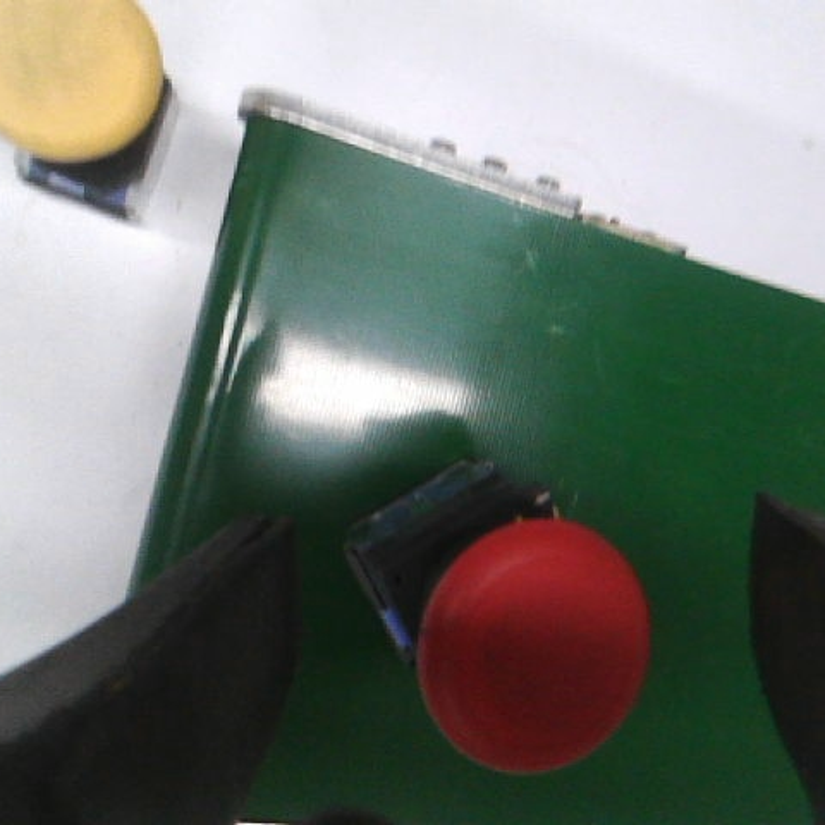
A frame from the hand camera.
If this image were shown on a transparent display and viewed from its front, is the red button at <531, 660> to the left or right of the yellow button at <66, 69>?
=> right
The red button at <531, 660> is not as close as the yellow button at <66, 69> to which side edge of the photo, right or left?
=> left
